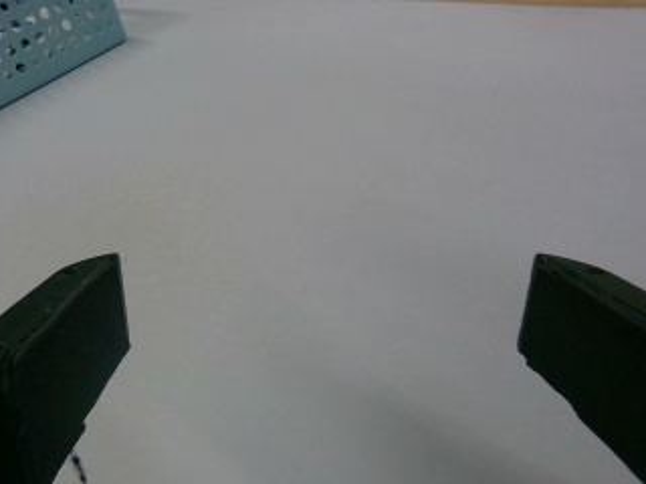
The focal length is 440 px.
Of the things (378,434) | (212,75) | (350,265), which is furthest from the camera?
(212,75)

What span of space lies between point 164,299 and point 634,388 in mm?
162

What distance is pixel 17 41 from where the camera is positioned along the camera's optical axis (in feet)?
1.172

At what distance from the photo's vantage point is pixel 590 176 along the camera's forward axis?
20.5cm

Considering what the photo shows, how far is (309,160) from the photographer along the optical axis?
243 millimetres

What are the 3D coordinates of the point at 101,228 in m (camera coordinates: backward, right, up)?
(-0.225, -0.119, 0.007)

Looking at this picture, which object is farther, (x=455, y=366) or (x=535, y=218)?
(x=535, y=218)

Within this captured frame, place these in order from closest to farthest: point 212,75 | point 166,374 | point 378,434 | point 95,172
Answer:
point 378,434 < point 166,374 < point 95,172 < point 212,75

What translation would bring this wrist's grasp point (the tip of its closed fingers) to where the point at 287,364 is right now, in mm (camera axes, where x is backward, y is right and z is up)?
(-43, -11, -37)

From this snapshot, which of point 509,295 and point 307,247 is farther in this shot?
point 307,247

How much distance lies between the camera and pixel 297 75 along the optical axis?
325mm

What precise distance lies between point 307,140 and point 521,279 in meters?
0.142

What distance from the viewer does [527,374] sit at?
5.68 inches

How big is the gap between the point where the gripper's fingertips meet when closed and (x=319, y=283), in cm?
6.9

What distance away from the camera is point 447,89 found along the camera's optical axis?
278 mm

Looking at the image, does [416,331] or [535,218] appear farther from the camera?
[535,218]

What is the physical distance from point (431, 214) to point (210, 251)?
0.334 ft

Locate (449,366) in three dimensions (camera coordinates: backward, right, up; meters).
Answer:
(-0.149, 0.041, -0.041)

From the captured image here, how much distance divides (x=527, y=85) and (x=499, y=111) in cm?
3.4

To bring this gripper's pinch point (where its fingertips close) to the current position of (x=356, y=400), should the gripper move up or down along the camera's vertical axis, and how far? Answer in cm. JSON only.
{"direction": "down", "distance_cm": 4.5}

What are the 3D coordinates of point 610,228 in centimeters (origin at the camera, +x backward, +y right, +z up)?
(-18.3, 11.2, 0.5)

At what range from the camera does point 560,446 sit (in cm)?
12.8

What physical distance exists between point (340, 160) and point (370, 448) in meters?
0.151

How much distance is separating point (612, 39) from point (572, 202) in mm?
168

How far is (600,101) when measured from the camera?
0.807ft

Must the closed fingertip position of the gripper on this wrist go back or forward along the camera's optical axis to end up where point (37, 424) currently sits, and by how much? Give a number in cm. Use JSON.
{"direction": "back", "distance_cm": 5.3}

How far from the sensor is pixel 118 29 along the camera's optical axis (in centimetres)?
43.4
